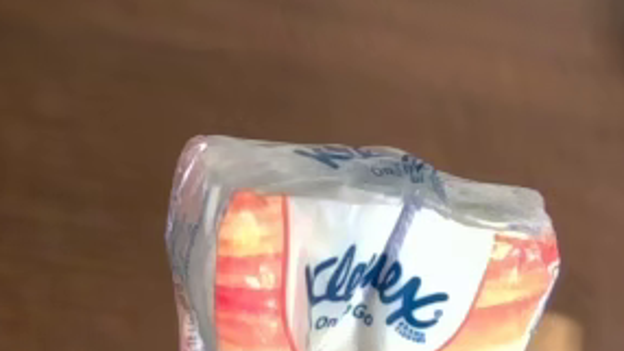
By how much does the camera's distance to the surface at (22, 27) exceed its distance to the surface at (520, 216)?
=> 331 millimeters
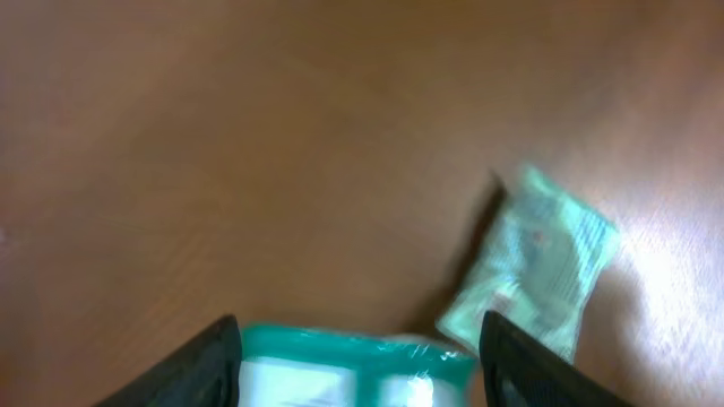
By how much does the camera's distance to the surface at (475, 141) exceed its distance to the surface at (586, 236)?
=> 55 millimeters
